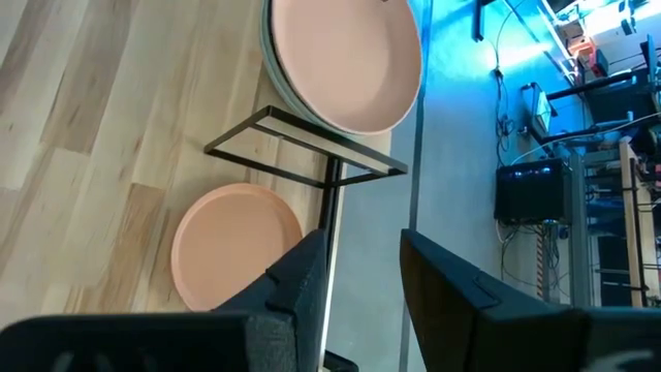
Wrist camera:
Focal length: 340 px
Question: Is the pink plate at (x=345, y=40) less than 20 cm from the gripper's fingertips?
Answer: No.

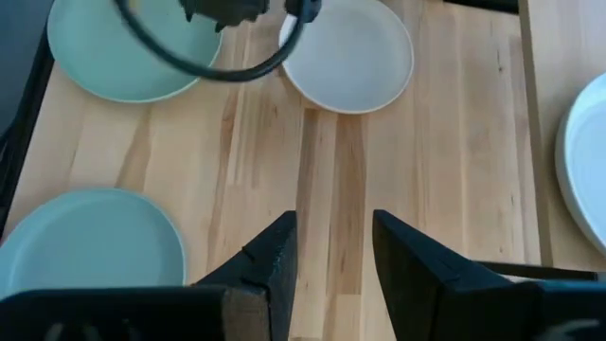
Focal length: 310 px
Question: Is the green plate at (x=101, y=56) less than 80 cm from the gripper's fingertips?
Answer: Yes.

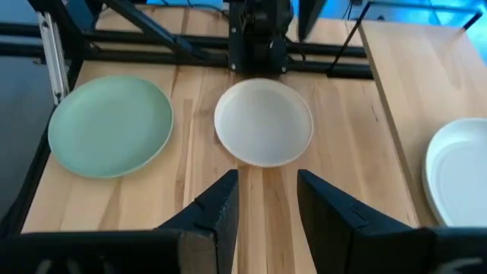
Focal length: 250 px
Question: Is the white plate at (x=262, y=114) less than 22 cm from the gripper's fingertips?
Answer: No.

